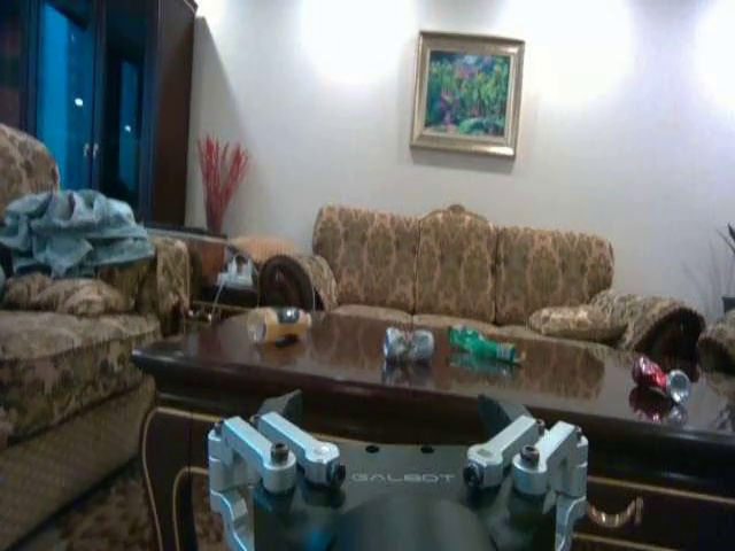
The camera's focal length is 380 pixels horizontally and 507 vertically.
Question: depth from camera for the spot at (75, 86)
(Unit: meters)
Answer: 2.724 m

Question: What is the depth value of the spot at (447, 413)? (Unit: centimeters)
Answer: 73.3 cm

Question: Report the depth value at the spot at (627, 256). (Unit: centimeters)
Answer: 274.1 cm

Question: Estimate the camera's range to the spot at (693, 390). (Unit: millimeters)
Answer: 986 mm

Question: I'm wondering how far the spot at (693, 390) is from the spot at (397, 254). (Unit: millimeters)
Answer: 1780 mm

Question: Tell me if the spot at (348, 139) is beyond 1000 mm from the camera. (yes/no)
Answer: yes

